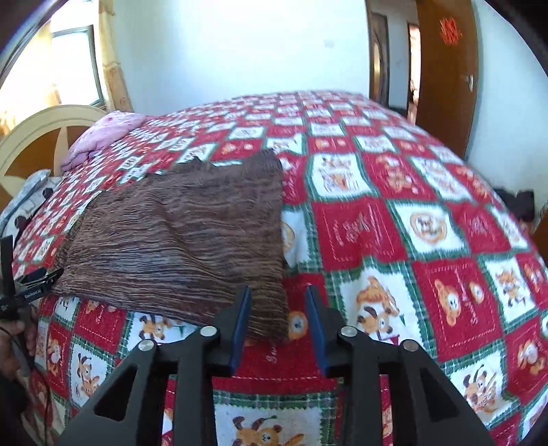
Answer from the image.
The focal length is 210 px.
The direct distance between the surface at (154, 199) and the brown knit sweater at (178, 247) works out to 12.2 cm.
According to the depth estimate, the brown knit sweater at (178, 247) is 18.9 cm from the camera.
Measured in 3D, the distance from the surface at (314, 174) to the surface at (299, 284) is 18.0 cm.
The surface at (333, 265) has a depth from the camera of 17.5 cm.
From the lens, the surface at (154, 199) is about 26.0 cm away.
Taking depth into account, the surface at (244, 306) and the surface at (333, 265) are 10.3 cm apart.
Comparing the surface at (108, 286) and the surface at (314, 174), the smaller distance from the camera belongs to the surface at (108, 286).
